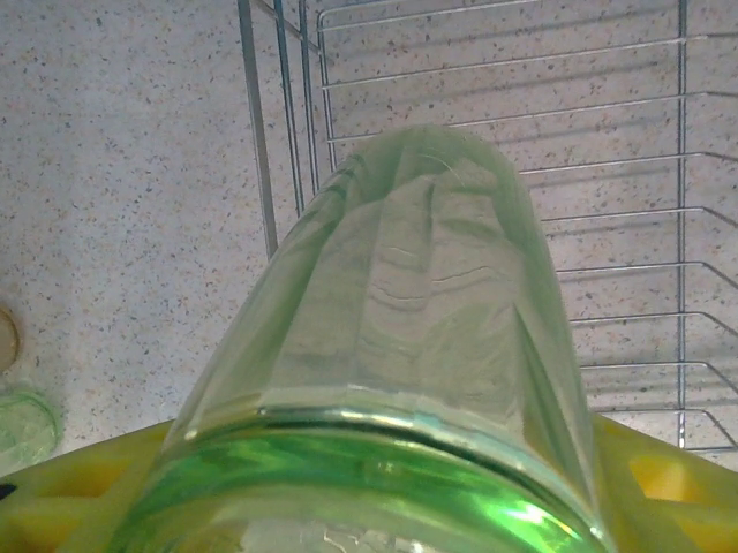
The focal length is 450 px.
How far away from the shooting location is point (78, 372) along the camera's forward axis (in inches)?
12.88

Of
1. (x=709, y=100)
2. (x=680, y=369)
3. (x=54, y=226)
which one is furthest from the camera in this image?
(x=54, y=226)

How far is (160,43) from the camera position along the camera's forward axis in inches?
11.23

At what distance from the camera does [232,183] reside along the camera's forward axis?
0.296 m

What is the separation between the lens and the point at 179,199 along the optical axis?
0.300 m

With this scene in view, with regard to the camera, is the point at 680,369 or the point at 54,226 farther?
the point at 54,226

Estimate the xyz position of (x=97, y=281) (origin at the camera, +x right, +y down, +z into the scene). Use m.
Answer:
(-0.192, 0.004, 0.315)

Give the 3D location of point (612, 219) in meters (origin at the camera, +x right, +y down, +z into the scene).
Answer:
(0.152, -0.035, 0.278)

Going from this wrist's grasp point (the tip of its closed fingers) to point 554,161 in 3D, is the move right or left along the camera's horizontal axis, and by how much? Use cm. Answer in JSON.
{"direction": "right", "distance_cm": 11.3}

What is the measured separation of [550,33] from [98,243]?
12.75 inches

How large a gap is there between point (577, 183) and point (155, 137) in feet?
0.898

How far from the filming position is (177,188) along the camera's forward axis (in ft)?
0.982

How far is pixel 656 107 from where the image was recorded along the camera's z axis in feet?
0.873

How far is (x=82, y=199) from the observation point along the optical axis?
306 mm

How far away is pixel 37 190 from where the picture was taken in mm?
308

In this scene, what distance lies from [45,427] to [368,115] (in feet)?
1.052

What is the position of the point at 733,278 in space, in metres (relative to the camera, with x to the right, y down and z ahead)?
(0.228, 0.001, 0.277)

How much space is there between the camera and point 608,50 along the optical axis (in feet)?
0.862

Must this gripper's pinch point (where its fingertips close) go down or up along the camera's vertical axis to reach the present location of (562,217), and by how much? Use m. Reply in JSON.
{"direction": "up", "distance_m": 0.071}

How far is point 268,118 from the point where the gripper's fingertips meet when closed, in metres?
0.246

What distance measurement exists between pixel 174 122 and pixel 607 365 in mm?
326

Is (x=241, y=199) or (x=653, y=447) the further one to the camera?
(x=241, y=199)

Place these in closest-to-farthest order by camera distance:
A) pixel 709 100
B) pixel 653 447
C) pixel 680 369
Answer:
pixel 653 447, pixel 709 100, pixel 680 369

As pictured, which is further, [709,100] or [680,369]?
[680,369]

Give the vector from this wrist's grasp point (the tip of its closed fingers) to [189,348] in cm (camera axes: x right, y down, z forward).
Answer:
(-12.8, 1.7, 22.3)

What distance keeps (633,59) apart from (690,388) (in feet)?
0.692

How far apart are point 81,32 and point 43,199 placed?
0.114 meters
